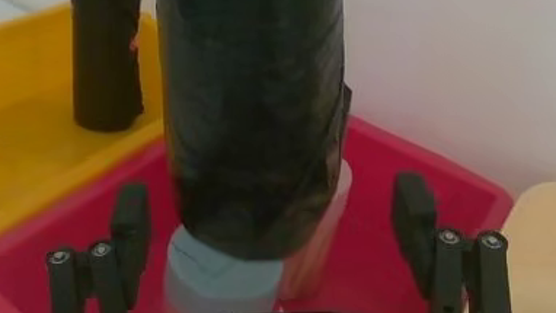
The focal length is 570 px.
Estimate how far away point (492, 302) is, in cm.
13.6
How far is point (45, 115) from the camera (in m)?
0.44
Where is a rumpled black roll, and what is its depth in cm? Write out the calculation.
Location: (106, 18)
Edges: (72, 19), (139, 17)
Size in pixels = √((139 − 72)² + (19 − 17)²) = 67 px
Real size ≈ 4.5 cm
Depth = focal length × real size ÷ size in pixels = 570 × 4.5 ÷ 67 = 38.3 cm
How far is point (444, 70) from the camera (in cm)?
38.3
